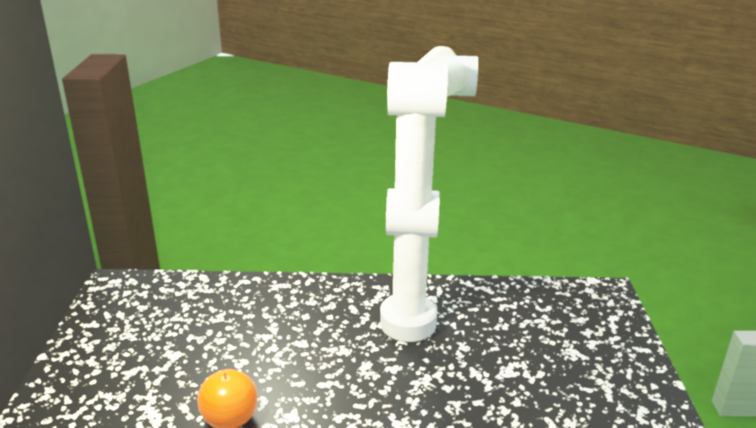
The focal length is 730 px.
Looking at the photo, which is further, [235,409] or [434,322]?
[434,322]

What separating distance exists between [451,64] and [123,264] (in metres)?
1.563

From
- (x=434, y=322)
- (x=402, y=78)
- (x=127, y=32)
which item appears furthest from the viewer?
(x=127, y=32)

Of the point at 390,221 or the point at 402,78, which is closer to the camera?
the point at 402,78

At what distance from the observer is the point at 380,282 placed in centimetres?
121.6

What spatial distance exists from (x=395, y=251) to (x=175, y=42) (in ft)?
12.856

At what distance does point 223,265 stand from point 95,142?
747mm

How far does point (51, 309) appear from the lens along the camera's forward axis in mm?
1081

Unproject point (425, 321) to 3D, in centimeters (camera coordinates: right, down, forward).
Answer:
(7.0, 15.8, 107.0)

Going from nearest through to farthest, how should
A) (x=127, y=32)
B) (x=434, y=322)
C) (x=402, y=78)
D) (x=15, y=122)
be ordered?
(x=402, y=78)
(x=15, y=122)
(x=434, y=322)
(x=127, y=32)

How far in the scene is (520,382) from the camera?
1007 mm

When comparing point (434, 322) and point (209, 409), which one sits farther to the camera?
point (434, 322)

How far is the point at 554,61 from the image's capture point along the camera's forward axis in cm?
385.9

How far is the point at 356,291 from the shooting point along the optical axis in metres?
1.193

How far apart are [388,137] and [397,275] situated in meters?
2.730

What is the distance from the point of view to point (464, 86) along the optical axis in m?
1.193

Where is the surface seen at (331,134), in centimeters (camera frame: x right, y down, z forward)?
(-24.3, -41.4, 377.1)

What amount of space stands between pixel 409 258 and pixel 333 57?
3.675 m

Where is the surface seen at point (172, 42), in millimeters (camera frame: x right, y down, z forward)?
(-1283, -1071, 4540)

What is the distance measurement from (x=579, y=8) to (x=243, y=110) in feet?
6.106

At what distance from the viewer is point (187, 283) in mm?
1207

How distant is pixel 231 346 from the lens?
3.501ft

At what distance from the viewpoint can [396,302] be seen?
1.075m
